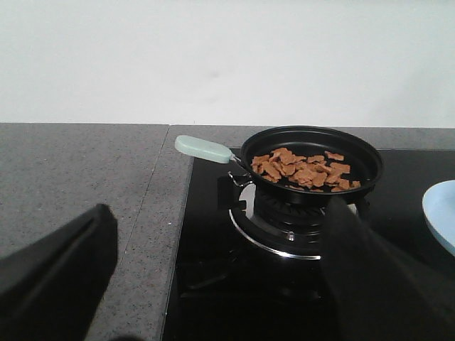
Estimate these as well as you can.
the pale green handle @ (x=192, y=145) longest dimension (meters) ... 0.064
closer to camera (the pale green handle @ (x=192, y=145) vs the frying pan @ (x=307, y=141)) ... pale green handle
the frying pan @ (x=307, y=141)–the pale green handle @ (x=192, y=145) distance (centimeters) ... 18.7
